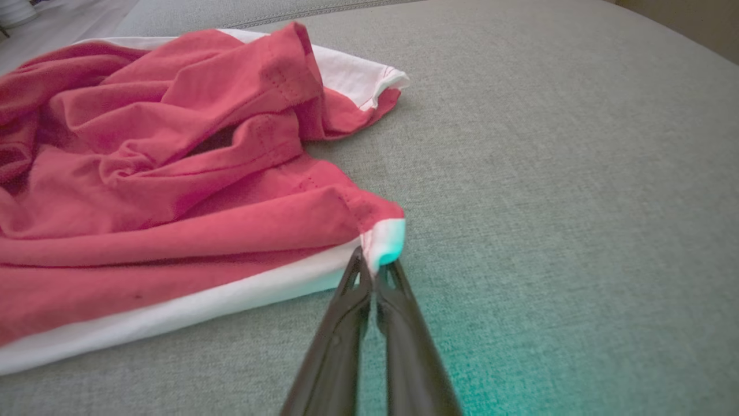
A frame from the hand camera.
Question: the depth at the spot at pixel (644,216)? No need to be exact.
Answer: Around 12 centimeters.

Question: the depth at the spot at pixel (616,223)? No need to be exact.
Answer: Around 12 centimeters.

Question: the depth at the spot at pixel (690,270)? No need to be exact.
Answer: Around 11 centimeters.

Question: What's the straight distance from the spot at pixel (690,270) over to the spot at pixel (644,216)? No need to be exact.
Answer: Around 3 centimeters.

